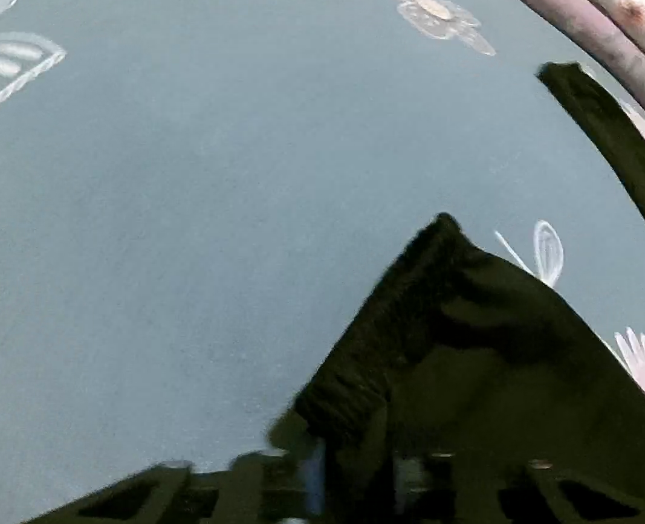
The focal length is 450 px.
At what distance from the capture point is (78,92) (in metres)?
0.20

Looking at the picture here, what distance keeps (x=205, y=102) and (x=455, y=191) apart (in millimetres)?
153

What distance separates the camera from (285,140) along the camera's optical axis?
0.23 meters

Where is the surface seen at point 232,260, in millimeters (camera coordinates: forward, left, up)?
(182, 37, 1)

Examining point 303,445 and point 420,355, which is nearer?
point 303,445

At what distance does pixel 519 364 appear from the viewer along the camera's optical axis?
0.601ft

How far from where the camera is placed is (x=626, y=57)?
73.8 cm

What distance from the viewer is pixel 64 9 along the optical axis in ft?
0.79

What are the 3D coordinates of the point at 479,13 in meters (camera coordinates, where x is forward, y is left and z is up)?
(0.534, -0.208, 0.356)

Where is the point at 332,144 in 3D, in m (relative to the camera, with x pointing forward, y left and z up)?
(0.243, -0.005, 0.065)

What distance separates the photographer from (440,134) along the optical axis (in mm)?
293

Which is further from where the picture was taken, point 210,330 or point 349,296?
point 349,296

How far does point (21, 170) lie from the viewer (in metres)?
0.17

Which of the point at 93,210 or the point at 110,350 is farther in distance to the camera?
the point at 93,210

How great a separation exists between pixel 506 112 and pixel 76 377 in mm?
380

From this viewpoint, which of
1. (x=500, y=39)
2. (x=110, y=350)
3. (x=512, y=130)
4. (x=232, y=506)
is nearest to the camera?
(x=232, y=506)

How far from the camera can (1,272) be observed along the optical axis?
14.3cm

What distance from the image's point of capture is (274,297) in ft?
0.59

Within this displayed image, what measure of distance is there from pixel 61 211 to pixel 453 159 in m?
0.23

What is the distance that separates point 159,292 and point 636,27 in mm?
1065

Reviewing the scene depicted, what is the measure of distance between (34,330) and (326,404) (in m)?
0.11

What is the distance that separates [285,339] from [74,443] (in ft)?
0.29

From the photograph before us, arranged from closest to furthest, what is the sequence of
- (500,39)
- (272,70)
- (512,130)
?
(272,70)
(512,130)
(500,39)
